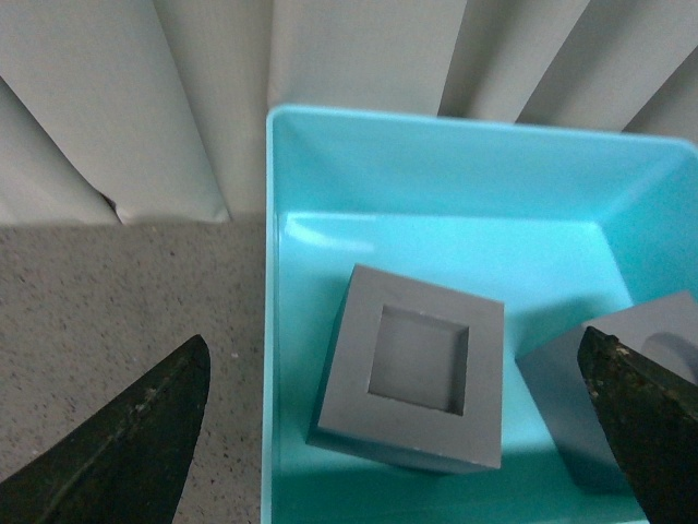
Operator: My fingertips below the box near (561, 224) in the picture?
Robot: Yes.
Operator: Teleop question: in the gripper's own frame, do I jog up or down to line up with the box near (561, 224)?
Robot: Move down.
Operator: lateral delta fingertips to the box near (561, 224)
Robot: 19 cm to the right, roughly.
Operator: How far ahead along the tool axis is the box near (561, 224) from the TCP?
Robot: 29 cm.
